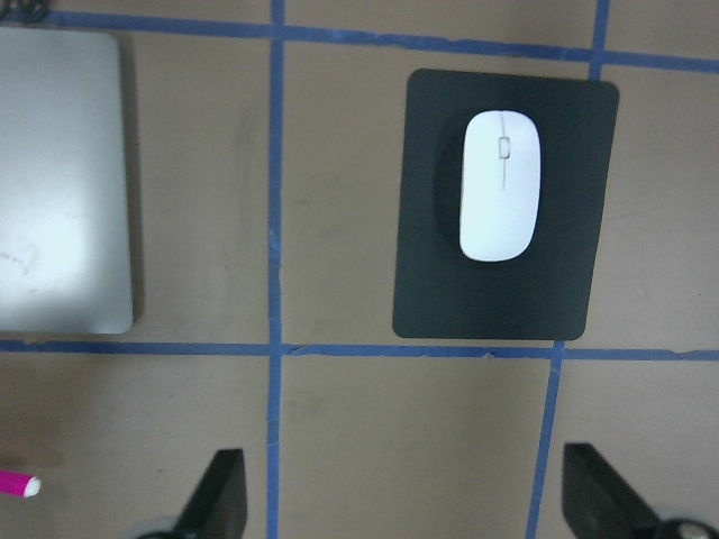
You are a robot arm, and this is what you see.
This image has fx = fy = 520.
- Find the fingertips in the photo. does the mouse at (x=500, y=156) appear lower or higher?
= higher
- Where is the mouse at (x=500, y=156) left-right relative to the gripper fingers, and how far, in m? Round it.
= right by 0.08
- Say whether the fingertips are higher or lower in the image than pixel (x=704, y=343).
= lower
